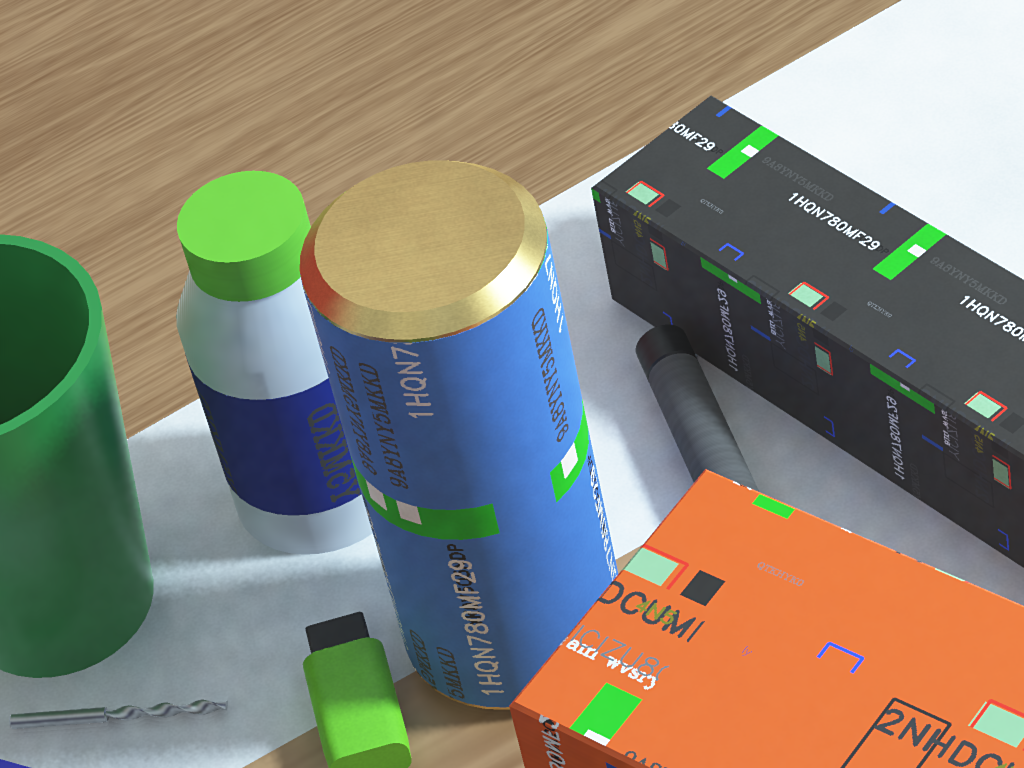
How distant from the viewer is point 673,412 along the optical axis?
837 millimetres

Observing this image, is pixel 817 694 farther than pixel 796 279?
No

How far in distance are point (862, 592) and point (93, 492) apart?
25.6 centimetres

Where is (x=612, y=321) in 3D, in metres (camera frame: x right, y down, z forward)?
(0.026, -0.016, 0.879)

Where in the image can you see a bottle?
(265,365)

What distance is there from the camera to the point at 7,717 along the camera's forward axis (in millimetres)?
820

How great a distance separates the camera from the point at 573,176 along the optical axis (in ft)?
6.673

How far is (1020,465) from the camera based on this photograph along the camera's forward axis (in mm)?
774

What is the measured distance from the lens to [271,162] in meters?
2.084

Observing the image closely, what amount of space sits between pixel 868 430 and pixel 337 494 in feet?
0.425

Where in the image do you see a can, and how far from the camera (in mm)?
[461, 419], 719 mm

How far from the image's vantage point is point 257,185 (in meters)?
0.792

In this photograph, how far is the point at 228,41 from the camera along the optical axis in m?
2.168

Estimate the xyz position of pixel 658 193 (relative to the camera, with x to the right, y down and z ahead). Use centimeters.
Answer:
(3.7, -4.7, 84.8)

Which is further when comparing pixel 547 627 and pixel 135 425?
pixel 135 425

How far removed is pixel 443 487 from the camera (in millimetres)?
734

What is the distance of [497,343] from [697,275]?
141 millimetres

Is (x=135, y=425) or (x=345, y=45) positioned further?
(x=345, y=45)

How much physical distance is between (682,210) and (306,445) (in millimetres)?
112
